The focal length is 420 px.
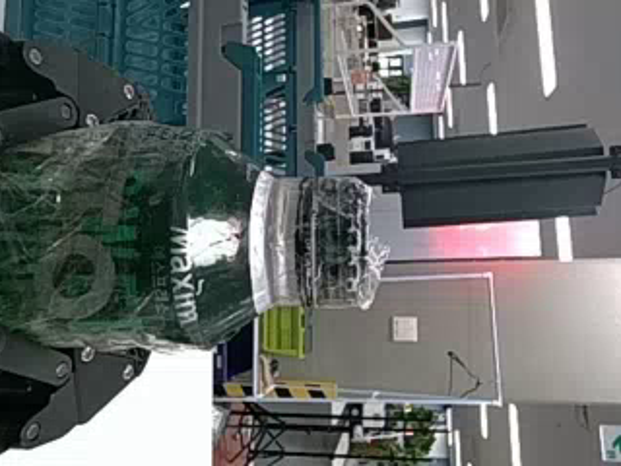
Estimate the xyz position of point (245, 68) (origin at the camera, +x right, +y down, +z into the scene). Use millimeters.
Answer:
(-53, -134, 345)

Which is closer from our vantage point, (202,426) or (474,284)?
(202,426)

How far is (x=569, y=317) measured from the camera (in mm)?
1991

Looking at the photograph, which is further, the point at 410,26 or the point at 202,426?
the point at 410,26

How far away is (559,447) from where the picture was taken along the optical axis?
3012 millimetres

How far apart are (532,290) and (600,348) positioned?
0.391m

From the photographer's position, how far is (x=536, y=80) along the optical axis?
428.6 cm

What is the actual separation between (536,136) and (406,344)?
1.178 meters

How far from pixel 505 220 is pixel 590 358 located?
3.079 ft

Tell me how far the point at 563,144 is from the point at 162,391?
4.917 ft

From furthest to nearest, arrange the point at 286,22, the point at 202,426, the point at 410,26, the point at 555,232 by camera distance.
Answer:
1. the point at 410,26
2. the point at 555,232
3. the point at 202,426
4. the point at 286,22

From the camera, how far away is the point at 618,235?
2818 millimetres

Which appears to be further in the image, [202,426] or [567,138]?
[567,138]

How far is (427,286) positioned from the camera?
2.187 m

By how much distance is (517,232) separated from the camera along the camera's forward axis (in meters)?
2.167

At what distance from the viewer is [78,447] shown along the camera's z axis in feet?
1.614

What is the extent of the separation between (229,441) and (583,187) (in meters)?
2.453

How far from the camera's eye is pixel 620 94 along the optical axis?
2902 mm

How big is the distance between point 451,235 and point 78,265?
227.7 centimetres

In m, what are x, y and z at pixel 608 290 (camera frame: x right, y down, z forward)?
(1.427, 0.275, 1.975)

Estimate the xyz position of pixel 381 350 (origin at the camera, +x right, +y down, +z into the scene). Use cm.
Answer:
(36.9, 61.1, 218.5)

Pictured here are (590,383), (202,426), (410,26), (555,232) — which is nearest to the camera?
(202,426)

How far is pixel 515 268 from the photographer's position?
208.2 centimetres
